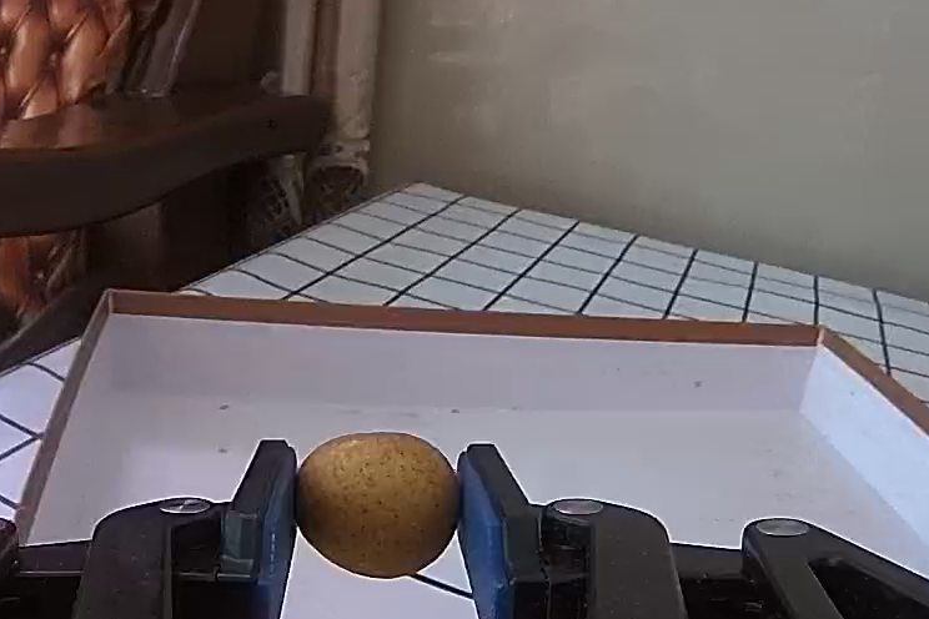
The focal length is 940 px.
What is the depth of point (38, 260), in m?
0.64
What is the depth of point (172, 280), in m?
0.65
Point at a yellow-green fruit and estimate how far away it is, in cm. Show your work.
Pixel: (376, 498)
Opposite edges: (377, 433), (377, 577)
Span in pixels = 577 − 433 = 144 px
True span ≈ 2.1 cm
Distance from the camera = focal length × true span / span in pixels = 940 × 2.1 / 144 = 13.7 cm
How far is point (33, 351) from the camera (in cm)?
58.6
